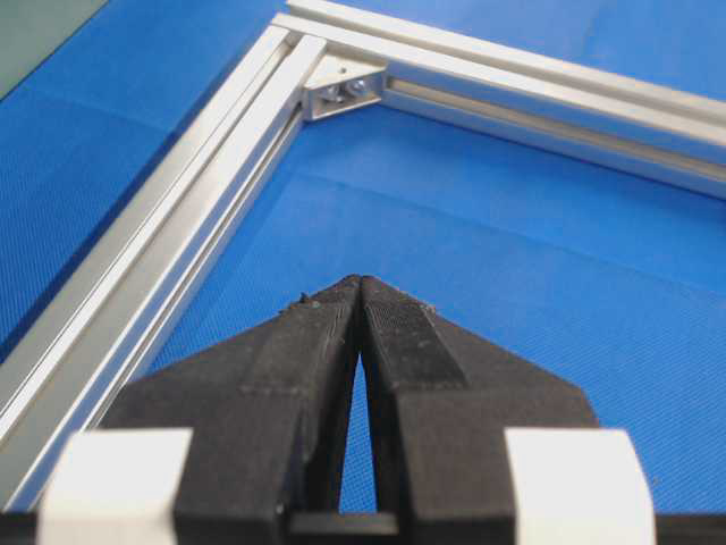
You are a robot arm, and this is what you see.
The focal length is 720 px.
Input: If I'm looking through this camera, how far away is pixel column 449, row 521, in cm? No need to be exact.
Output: about 6cm
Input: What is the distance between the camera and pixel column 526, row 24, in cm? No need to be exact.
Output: about 40cm
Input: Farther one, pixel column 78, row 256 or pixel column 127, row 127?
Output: pixel column 127, row 127
